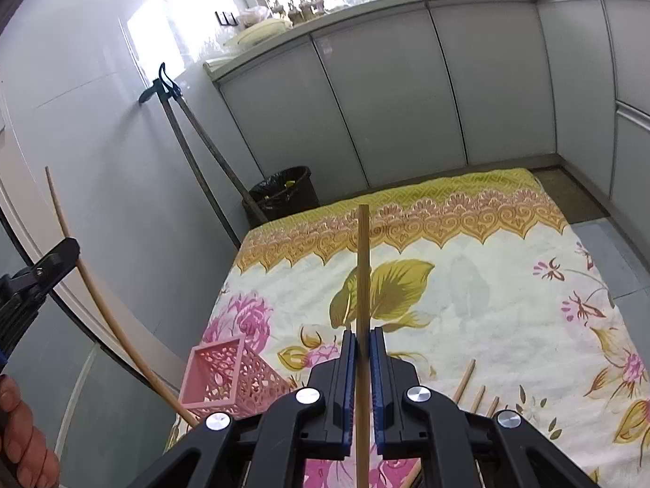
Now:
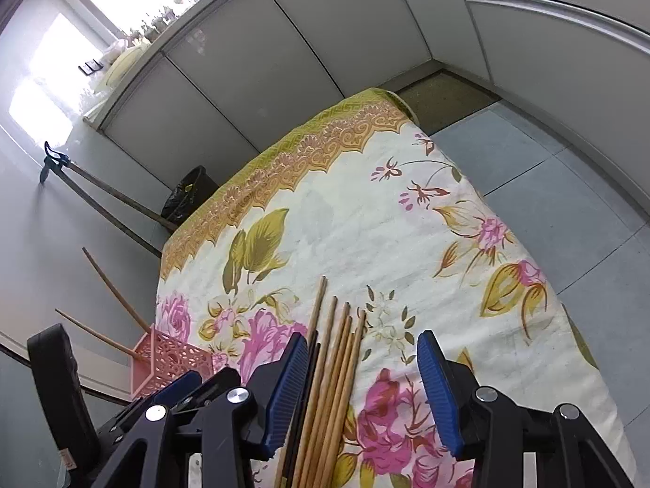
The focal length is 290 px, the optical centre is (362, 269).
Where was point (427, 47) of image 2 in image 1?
[556, 140]
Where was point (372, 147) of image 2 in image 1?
[535, 238]
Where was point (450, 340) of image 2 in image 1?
[587, 458]
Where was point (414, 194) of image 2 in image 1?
[575, 306]
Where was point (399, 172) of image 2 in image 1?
[562, 277]
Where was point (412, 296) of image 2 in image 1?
[563, 410]
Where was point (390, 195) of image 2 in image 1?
[553, 298]
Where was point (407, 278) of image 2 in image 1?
[561, 390]
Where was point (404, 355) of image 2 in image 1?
hidden
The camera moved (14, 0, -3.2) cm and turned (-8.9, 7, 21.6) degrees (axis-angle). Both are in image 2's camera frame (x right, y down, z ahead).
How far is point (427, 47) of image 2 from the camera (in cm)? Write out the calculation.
In image 1: (556, 140)
Lens distortion: too large to triangulate
Depth ≈ 88.3 cm
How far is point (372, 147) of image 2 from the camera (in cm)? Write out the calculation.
In image 1: (535, 238)
Lens distortion: too large to triangulate
Depth ≈ 39.0 cm
